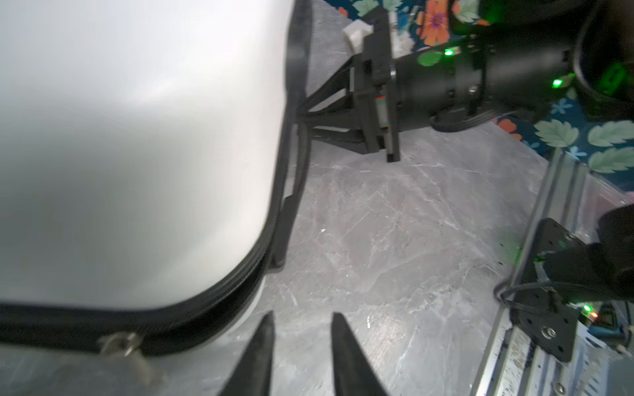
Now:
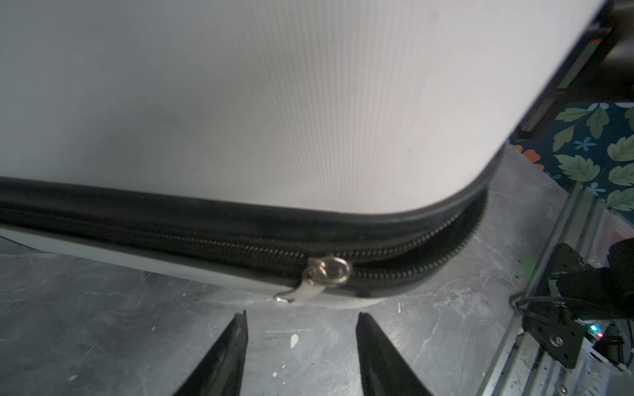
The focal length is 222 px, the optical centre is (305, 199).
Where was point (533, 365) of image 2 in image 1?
[526, 364]
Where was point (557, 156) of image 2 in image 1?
[533, 123]
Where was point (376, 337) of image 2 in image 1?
on the gripper
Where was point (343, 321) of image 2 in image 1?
[301, 350]
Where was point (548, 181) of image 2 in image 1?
[526, 151]
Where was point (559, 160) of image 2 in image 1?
[536, 127]
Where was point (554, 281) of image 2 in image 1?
[540, 263]
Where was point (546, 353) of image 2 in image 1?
[538, 348]
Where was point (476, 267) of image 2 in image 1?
[455, 259]
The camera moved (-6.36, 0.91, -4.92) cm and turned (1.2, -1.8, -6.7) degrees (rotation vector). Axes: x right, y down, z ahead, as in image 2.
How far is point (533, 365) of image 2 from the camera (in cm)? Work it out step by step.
Match in image 1: (526, 364)
Lens distortion: small, but non-square pixels can throw off triangulation
Depth by eye ≈ 30.6 cm
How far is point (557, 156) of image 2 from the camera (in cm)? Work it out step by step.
Match in image 1: (533, 123)
Lens distortion: small
Without the rotation = (533, 123) rotated by (-1.2, 1.8, 6.7) degrees = (554, 154)
Shift in x = 554 − 557 = -3 px, too small to triangulate
Depth by eye ≈ 51.5 cm
